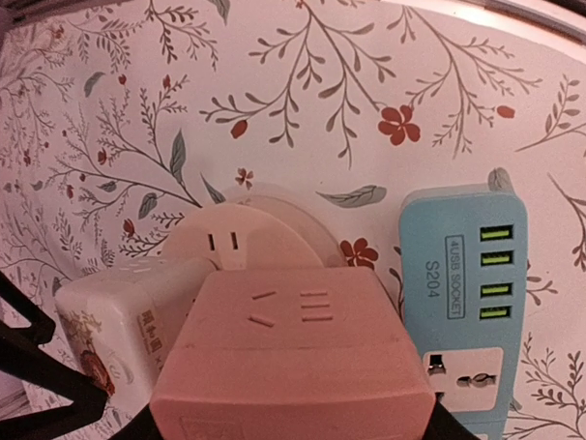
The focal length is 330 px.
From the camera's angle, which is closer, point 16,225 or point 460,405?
point 460,405

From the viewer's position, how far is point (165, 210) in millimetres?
192

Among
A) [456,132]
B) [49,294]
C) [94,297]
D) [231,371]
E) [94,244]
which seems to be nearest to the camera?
[231,371]

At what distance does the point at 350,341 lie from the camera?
71 mm

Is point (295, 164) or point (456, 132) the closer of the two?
point (456, 132)

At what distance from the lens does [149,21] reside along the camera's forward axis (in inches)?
6.89

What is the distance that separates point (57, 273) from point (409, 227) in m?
0.31

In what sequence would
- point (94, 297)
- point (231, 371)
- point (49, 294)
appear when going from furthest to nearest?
1. point (49, 294)
2. point (94, 297)
3. point (231, 371)

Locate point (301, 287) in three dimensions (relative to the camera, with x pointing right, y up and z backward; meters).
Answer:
(0.002, -0.020, -0.096)

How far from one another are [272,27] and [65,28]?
21.5cm

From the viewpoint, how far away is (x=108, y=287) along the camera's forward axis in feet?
0.34

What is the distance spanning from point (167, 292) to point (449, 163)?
0.13 m

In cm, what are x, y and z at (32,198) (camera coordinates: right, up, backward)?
(-26.4, 2.1, -26.2)

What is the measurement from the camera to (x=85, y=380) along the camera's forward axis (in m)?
0.10

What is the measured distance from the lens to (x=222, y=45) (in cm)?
15.9

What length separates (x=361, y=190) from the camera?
147 mm

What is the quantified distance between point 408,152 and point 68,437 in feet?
2.06

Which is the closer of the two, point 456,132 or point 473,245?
point 473,245

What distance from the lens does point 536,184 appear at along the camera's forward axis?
0.384 ft

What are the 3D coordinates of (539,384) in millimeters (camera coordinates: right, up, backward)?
(131, -88, -127)

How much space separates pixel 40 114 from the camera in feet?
0.78

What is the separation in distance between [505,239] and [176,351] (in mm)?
109

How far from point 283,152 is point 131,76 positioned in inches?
4.84
